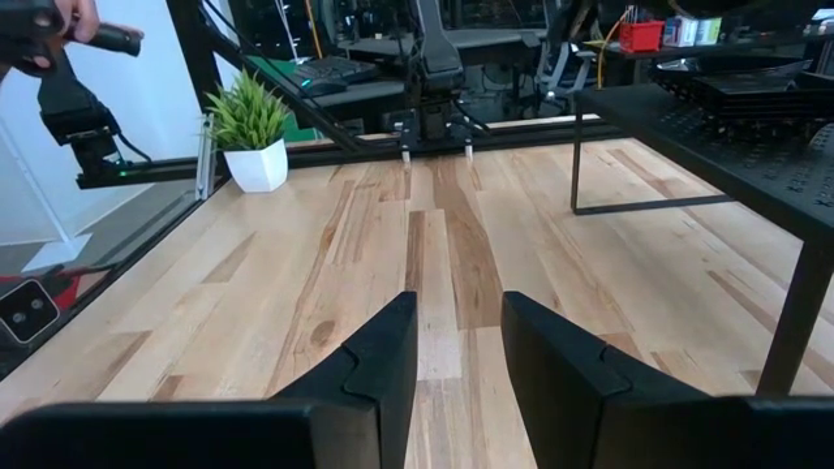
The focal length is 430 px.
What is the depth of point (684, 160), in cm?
26.1
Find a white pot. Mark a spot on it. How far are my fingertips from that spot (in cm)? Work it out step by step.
Where the fingertips would meet: pixel (470, 313), depth ~ 10.9 cm
White pot: pixel (256, 166), depth ~ 61.8 cm
Ahead = object depth - fingertip depth = 61.8 - 10.9 = 50.9 cm
Right of the fingertips ~ -26.2 cm
Down from the fingertips ~ -12.6 cm
Straight-line distance = sqrt(ahead**2 + right**2 + down**2) = sqrt(50.9**2 + (-26.2)**2 + (-12.6)**2) = 58.6 cm
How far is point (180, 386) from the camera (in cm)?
31.1
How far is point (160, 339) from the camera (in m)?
0.360
